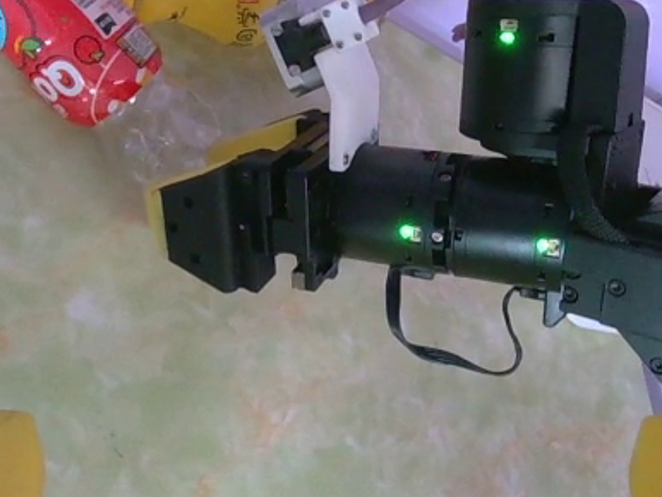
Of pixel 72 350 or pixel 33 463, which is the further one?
pixel 72 350

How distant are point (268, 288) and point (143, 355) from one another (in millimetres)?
94

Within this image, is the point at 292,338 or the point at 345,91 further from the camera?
the point at 292,338

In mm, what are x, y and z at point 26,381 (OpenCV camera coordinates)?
(-133, 58, 298)

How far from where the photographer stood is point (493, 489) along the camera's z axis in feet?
1.648

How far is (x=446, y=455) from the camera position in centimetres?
47.7

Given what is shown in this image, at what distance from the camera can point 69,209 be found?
1.097ft

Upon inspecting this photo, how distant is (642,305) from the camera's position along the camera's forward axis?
0.236 meters

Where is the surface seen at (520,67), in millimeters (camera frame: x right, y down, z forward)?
(73, -70, 254)

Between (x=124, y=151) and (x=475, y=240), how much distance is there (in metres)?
0.201

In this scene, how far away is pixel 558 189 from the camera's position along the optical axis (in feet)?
0.861

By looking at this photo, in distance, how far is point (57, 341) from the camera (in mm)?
312

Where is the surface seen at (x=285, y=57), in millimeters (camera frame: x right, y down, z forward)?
(-20, -84, 289)

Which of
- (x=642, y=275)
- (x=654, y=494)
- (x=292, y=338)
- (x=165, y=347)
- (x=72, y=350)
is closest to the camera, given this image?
(x=654, y=494)

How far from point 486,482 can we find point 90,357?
309 mm

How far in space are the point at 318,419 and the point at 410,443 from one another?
83 mm

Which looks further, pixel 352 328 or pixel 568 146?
pixel 352 328

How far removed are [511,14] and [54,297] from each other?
0.238 metres

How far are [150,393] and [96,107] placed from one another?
0.142 m

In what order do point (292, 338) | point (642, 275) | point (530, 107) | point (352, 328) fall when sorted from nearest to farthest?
point (642, 275) < point (530, 107) < point (292, 338) < point (352, 328)

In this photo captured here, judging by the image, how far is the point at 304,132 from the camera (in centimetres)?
32.3

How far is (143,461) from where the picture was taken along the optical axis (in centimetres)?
32.5

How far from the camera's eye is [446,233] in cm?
28.2
